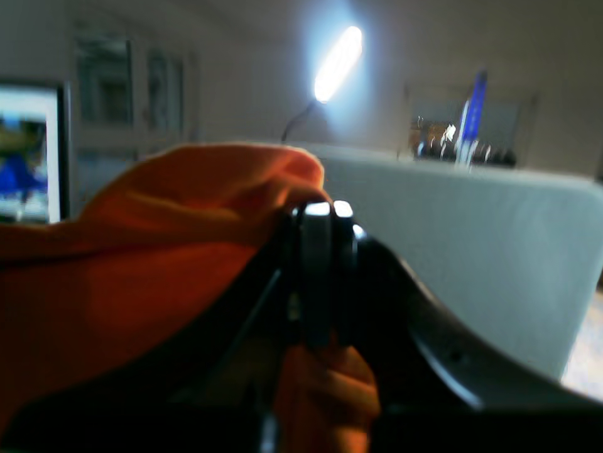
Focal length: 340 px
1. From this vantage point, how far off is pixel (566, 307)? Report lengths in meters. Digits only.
0.557
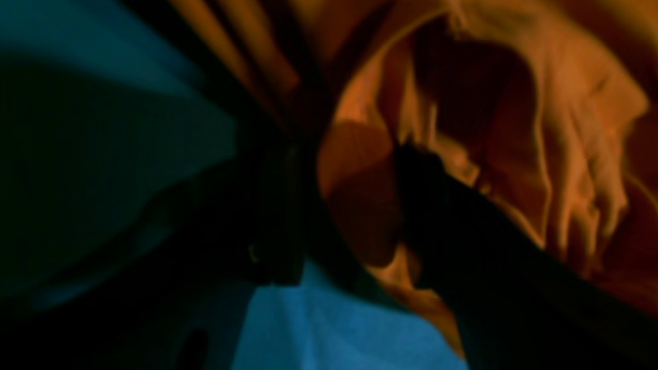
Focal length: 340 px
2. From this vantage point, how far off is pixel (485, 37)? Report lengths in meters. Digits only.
0.090
